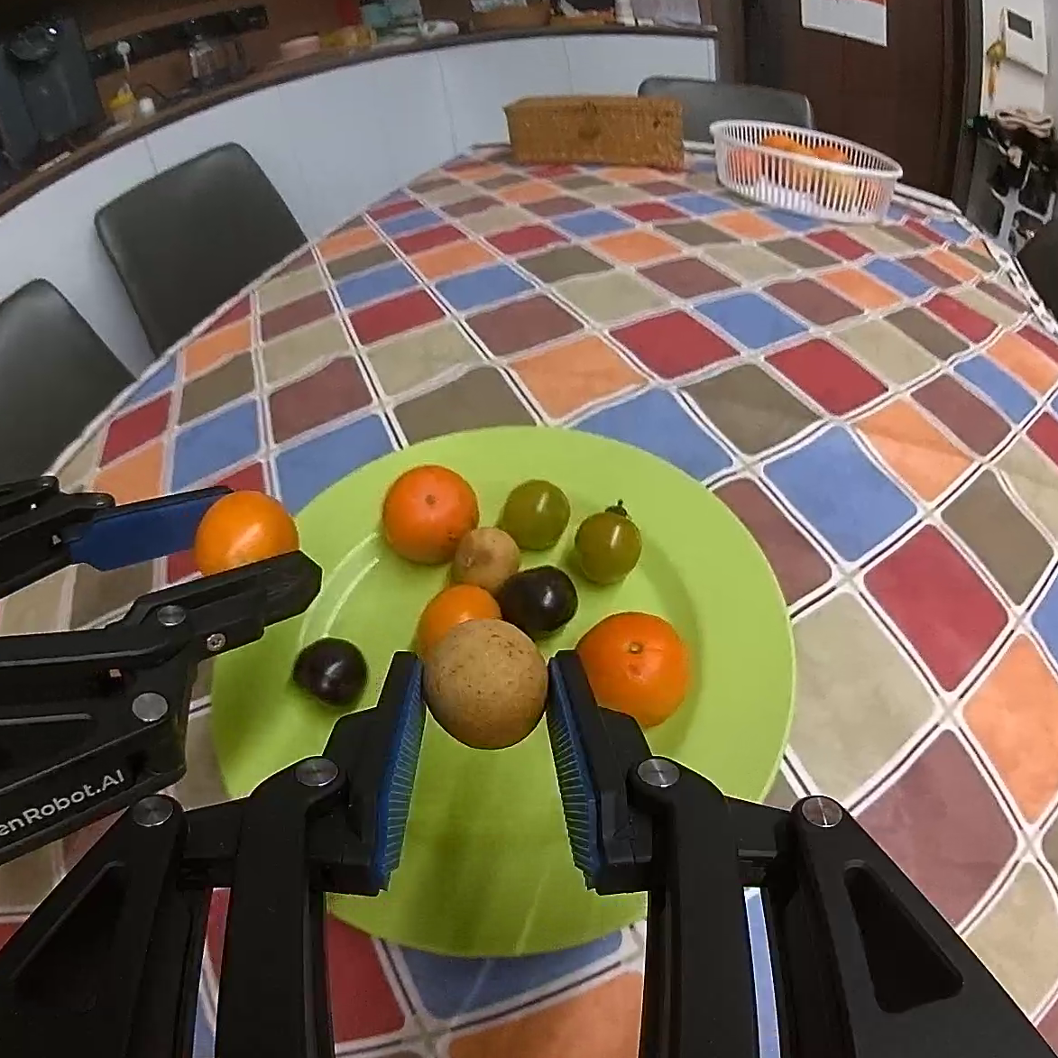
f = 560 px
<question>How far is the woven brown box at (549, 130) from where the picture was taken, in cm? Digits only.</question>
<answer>65.3</answer>
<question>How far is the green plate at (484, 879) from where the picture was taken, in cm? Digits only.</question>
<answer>14.5</answer>
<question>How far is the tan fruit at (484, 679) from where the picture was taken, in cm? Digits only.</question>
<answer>10.5</answer>
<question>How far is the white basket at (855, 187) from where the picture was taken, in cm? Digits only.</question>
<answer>46.2</answer>
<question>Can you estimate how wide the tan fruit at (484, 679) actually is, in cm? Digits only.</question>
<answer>2.5</answer>
